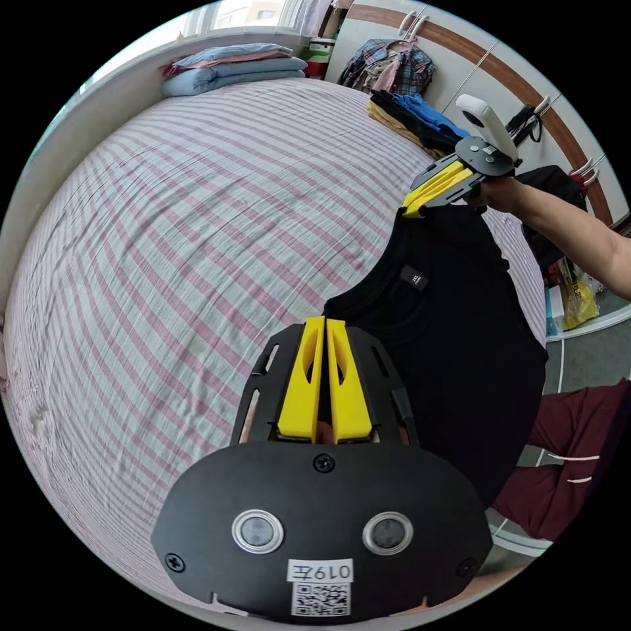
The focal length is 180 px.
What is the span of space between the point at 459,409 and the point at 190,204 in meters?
0.694

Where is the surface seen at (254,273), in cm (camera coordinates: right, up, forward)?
(-10.0, 7.6, 26.7)

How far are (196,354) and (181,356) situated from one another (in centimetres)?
2.5

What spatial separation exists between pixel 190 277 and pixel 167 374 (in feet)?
0.503

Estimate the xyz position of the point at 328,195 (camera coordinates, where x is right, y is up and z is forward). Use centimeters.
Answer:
(2.0, 25.6, 32.1)

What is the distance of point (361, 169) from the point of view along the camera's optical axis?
14.24 inches

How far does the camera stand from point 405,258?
0.319 metres

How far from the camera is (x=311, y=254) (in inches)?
11.42

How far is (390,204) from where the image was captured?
35.5cm

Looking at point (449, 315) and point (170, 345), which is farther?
point (449, 315)

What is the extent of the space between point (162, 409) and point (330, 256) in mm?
370

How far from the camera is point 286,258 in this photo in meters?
0.280

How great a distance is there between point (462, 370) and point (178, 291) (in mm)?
555

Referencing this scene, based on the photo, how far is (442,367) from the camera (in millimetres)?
307

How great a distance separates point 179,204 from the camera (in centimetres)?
24.9

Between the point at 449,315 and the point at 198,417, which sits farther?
the point at 449,315

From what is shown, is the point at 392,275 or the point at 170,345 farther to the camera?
the point at 392,275

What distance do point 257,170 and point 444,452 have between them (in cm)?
72.8

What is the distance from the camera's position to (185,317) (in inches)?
9.27

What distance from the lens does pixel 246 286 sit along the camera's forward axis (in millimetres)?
262

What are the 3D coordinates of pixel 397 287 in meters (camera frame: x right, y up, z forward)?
(0.139, 0.062, 0.307)
